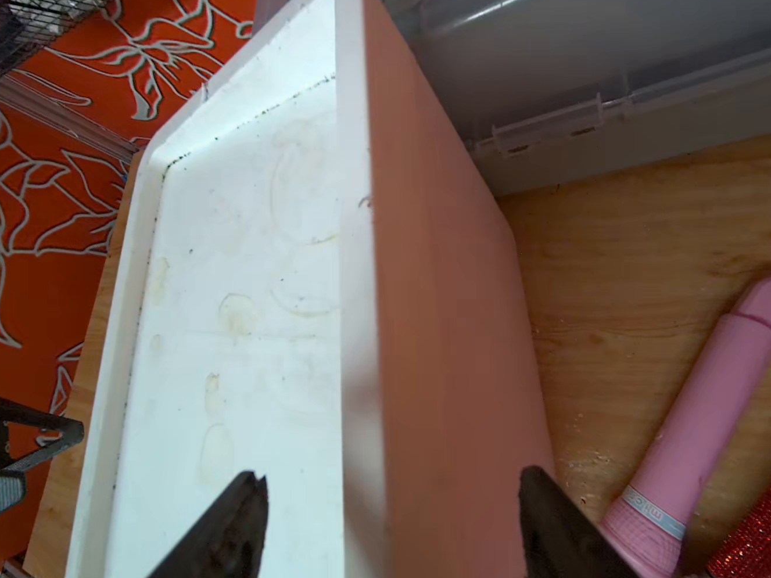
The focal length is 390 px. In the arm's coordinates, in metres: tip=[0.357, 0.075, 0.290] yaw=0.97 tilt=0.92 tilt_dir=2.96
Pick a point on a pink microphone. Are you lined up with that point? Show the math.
Pink microphone: at (712, 409)
Where the gripper would land, going straight down: (395, 490)
Offset right in the picture ≈ 0.106 m
Offset up in the picture ≈ 0.023 m
Picture right, in the arm's axes = (cos(yaw), sin(yaw)) = (cos(0.97), sin(0.97)) = (0.565, 0.825)
Picture up, in the arm's axes = (-sin(yaw), cos(yaw)) = (-0.825, 0.565)
Move = offset right * picture right + offset up * picture up = 0.106 * (0.565, 0.825) + 0.023 * (-0.825, 0.565) = (0.041, 0.100) m
Target = tip + move = (0.357, 0.075) + (0.041, 0.100) = (0.398, 0.175) m
Distance to move = sqrt(0.041^2 + 0.100^2) = 0.108 m
Lined up (within 0.02 m)? 0.108 >= 0.02, so no
